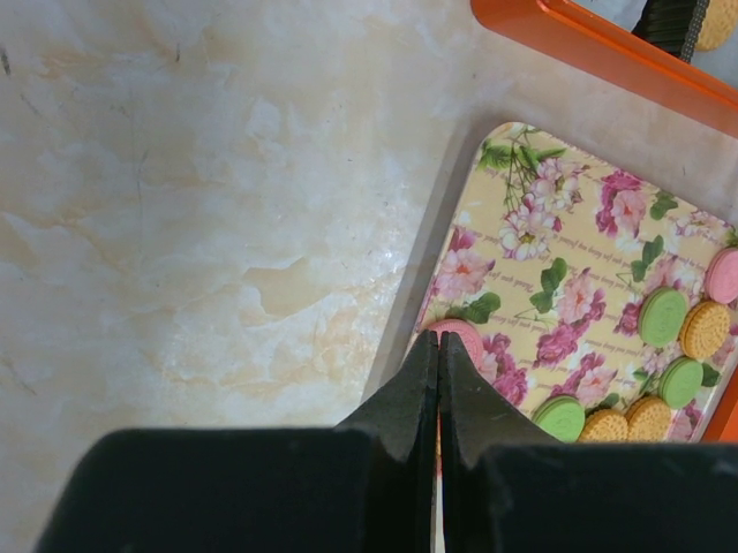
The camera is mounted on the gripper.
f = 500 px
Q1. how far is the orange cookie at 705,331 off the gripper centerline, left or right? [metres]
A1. 0.208 to the right

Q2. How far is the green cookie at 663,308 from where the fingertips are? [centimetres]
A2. 26.8

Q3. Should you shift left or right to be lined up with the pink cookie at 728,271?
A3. right

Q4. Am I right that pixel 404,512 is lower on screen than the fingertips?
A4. yes

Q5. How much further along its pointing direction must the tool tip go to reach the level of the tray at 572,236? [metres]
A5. 0.141

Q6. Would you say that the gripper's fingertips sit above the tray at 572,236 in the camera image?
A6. no

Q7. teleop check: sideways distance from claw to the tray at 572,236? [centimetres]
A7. 8.3 to the right

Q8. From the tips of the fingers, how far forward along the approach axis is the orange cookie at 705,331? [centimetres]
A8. 13.7

